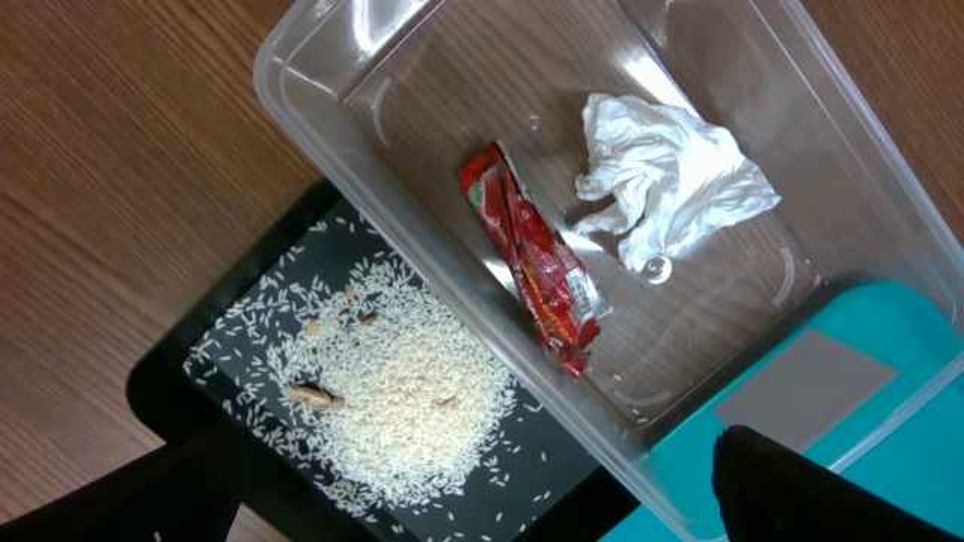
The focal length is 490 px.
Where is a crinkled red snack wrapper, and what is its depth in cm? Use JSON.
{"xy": [561, 298], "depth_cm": 29.0}
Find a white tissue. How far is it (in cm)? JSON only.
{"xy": [678, 173], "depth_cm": 24.6}
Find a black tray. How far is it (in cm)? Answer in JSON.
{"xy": [178, 399], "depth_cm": 29.9}
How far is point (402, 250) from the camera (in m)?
0.21
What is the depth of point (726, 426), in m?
0.29
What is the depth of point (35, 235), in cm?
29.0
